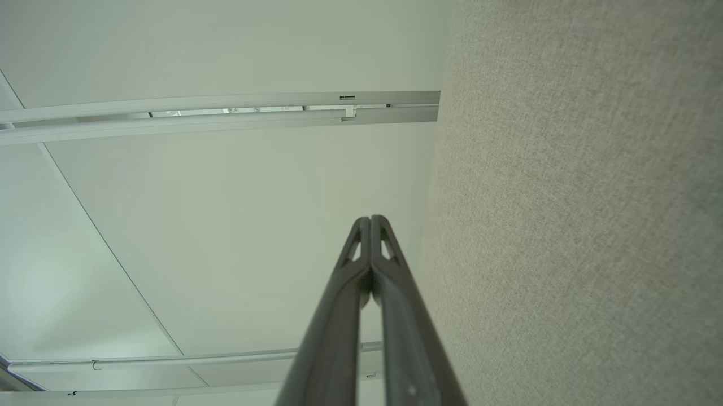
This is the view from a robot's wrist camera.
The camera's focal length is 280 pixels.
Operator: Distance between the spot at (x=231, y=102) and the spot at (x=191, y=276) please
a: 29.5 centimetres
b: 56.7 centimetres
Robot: b
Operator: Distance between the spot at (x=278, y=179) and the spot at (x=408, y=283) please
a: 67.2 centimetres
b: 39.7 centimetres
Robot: a
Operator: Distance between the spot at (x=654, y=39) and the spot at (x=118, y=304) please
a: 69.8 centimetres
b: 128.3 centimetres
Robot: b
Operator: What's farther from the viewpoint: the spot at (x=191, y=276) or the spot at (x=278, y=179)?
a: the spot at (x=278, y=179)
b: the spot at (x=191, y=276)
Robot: b
